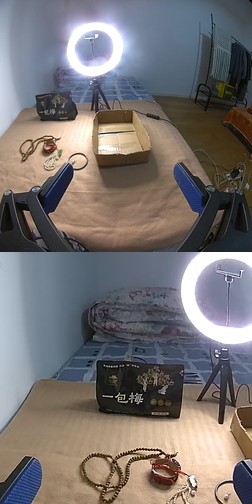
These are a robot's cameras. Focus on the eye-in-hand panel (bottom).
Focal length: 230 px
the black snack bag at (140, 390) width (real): 0.143 m
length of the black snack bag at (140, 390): 0.234 m
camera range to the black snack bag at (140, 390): 0.616 m
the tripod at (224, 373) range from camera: 0.602 m
